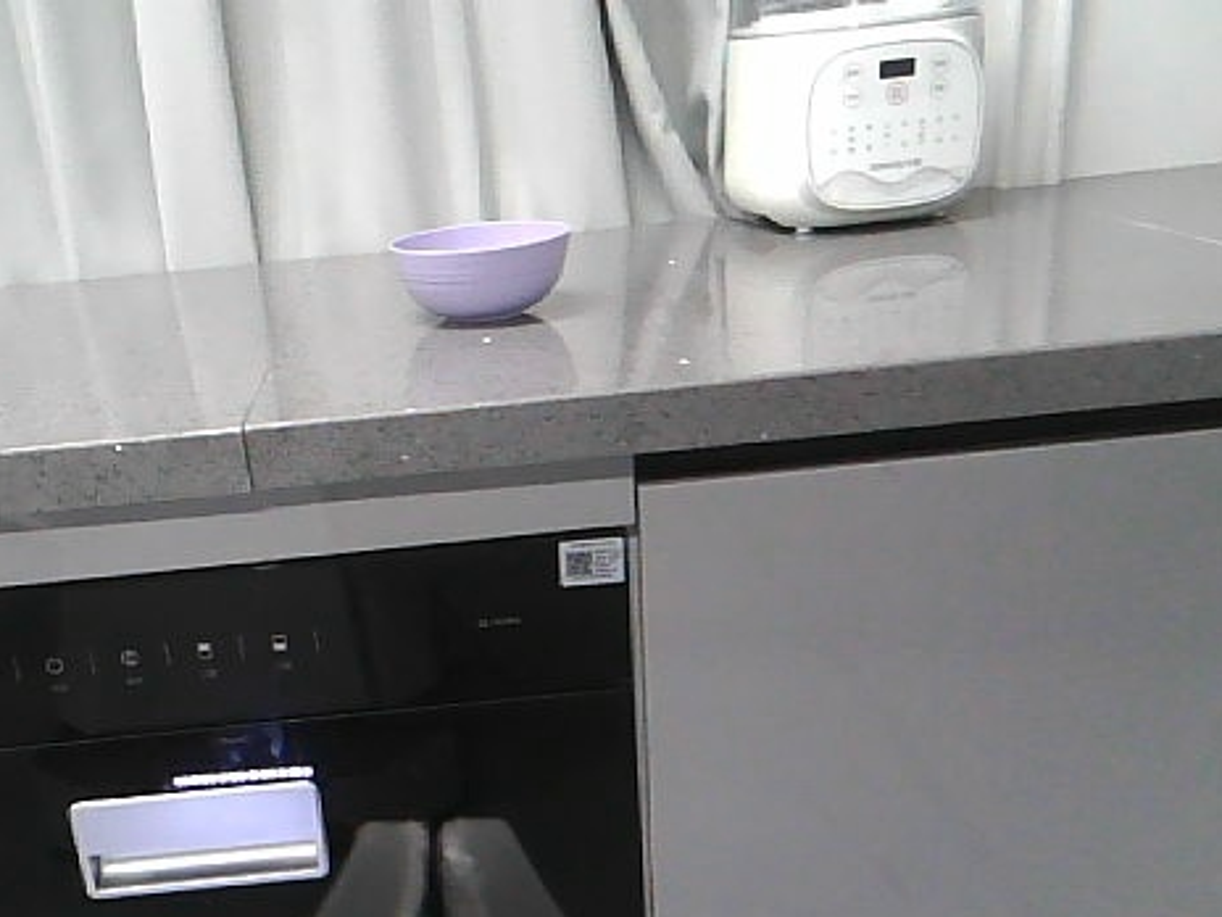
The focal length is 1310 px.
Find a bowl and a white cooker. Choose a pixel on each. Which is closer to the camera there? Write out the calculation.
Bowl: at (483, 264), depth ≈ 90.3 cm
White cooker: at (851, 111), depth ≈ 109.3 cm
Comparison: 90.3 < 109.3
Answer: bowl
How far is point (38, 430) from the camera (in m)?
0.79
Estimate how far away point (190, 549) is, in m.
0.79
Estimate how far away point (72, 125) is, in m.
1.29
